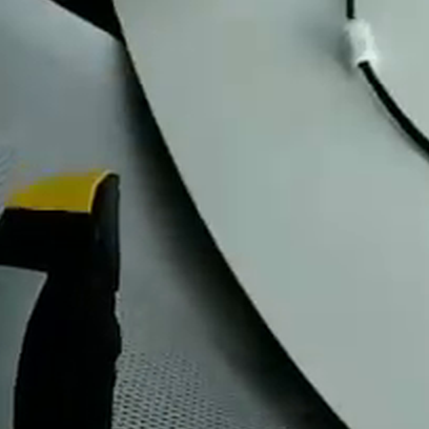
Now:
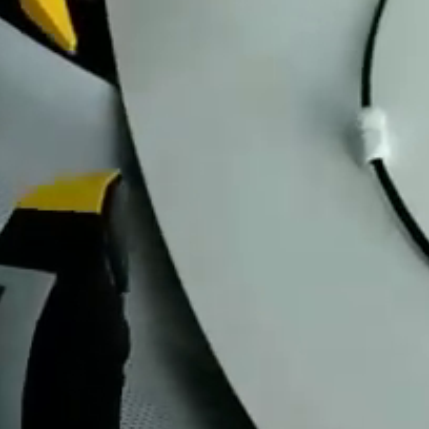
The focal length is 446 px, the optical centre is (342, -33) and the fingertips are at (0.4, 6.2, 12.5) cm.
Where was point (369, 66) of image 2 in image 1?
out of view
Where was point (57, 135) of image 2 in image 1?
[66, 85]
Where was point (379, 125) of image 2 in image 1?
[364, 34]
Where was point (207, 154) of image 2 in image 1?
[208, 82]
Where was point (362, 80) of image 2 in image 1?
[346, 4]
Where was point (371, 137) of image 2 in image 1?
[357, 44]
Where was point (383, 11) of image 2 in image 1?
out of view
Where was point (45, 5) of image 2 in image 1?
out of view
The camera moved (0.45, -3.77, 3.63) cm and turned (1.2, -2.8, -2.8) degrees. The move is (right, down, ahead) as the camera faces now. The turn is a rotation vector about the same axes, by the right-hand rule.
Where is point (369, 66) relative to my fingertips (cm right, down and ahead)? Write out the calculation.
Match in image 1: out of view, so can't triangulate
Estimated depth ≈ 28.8 cm
Right of the camera = (x − centre x) × depth / focal length = (369 − 342) × 28.8 / 446 = 1.7 cm
Down from the camera = (y − centre y) × depth / focal length = (66 − (-33)) × 28.8 / 446 = 6.4 cm
From the fingertips = (right, down, depth) − fingertips = (1.7, 6.4, 28.8) − (0.4, 6.2, 12.5) = (1.3, 0.2, 16.3) cm
Would closing now pinch that exact spot? no
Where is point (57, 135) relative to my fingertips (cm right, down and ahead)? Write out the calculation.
Match in image 1: (66, 85)
Lens distortion: too large to triangulate
Estimated depth ≈ 26.0 cm
Right of the camera ≈ -20.8 cm
Down from the camera ≈ 12.3 cm
From the fingertips = (right, down, depth) − fingertips = (-20.8, 12.3, 26.0) − (0.4, 6.2, 12.5) = (-21.2, 6.1, 13.5) cm
Would closing now pinch that exact spot? no
